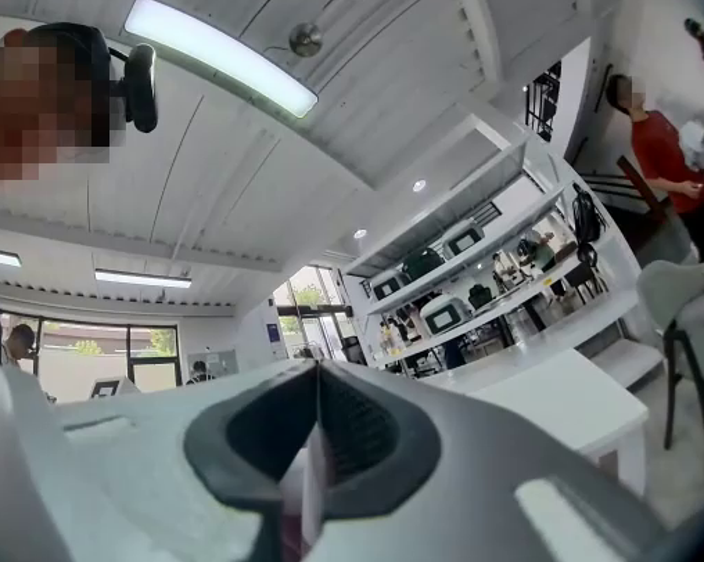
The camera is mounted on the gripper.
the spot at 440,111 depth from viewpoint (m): 1.9
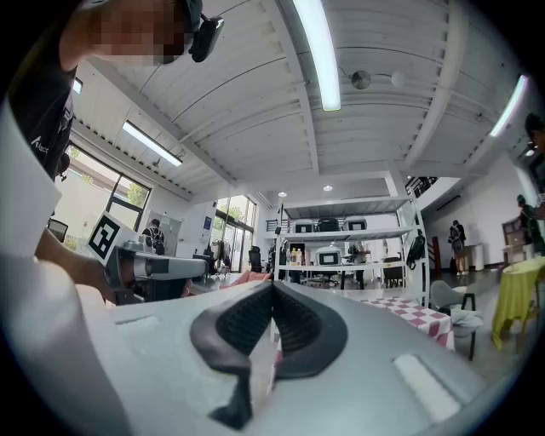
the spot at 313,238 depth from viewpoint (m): 2.0
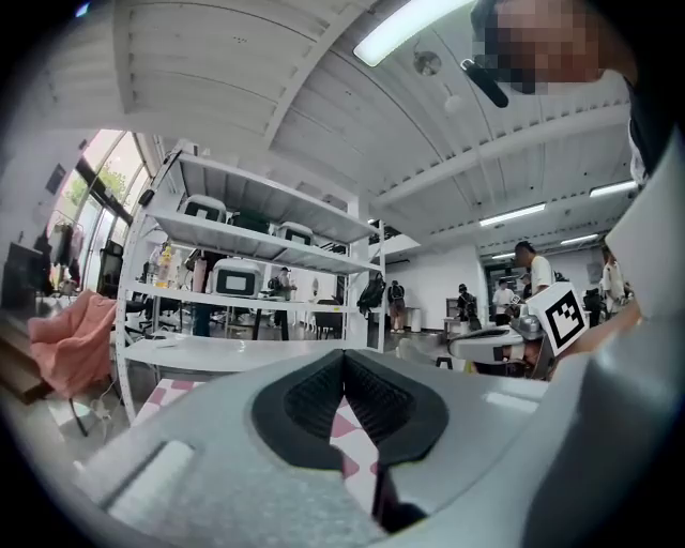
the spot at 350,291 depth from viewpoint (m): 2.1
